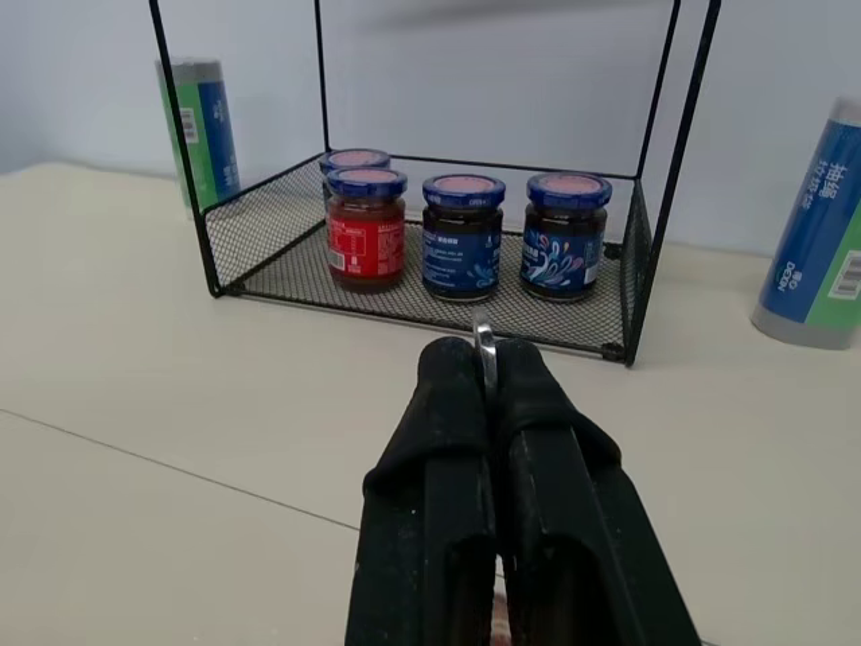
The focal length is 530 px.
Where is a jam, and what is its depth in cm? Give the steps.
Location: (567, 214)
Opposite edges: (560, 301), (571, 172)
Apparent size = √((571 − 560)² + (301 − 172)²) = 129 px
Actual size ≈ 9.2 cm
Depth = focal length × actual size ÷ apparent size = 530 × 9.2 ÷ 129 = 37.8 cm
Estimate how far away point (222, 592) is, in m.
0.189
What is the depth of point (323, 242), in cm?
47.4
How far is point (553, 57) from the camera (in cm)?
44.5
